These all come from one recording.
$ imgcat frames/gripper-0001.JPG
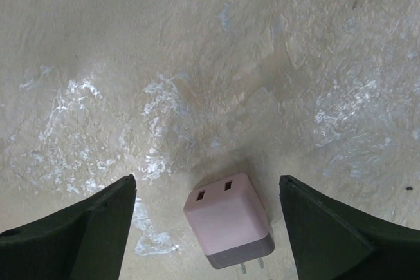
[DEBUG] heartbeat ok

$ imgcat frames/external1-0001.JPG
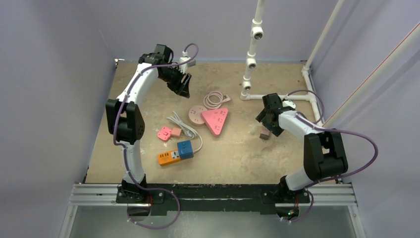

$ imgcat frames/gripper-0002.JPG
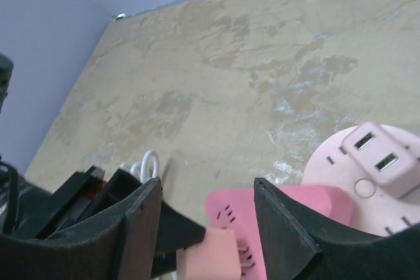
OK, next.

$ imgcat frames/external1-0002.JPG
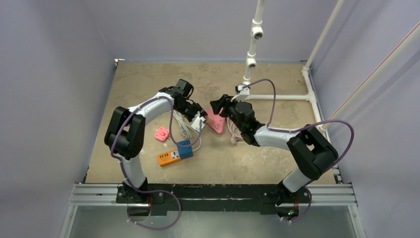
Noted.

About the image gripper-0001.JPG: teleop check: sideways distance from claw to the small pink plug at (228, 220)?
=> right by 11 millimetres
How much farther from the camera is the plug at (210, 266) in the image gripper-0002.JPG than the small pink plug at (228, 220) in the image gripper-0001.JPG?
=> 49 millimetres
